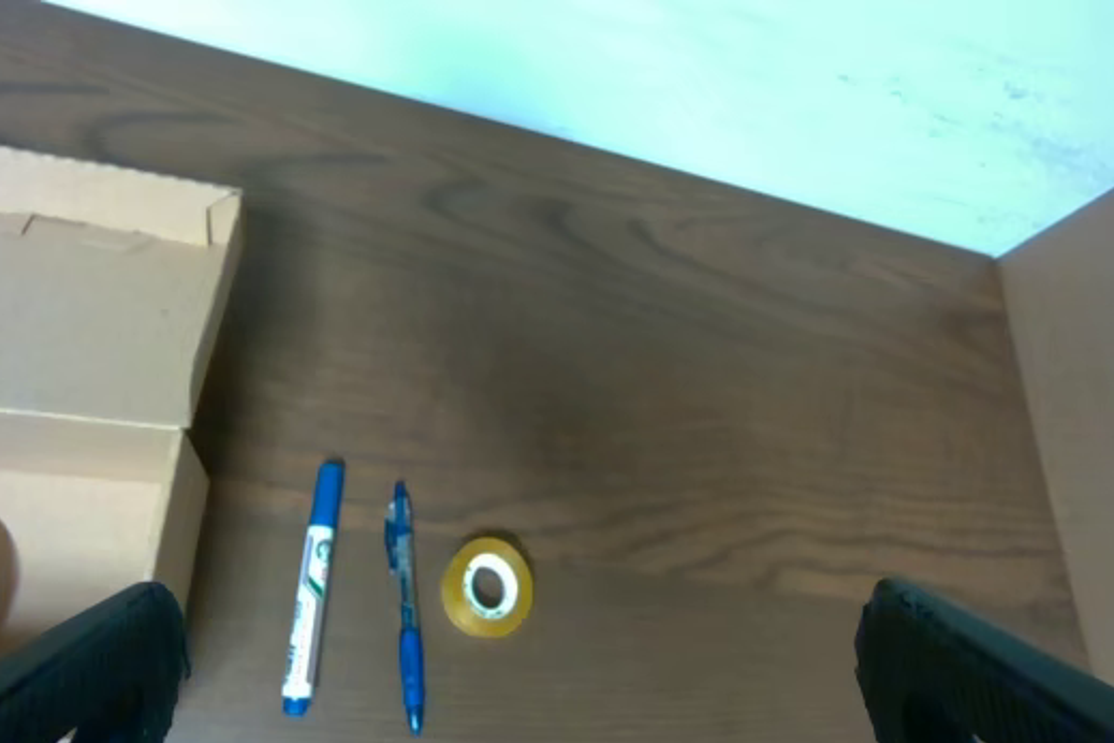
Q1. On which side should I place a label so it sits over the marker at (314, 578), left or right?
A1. left

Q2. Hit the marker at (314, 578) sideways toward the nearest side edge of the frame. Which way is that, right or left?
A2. left

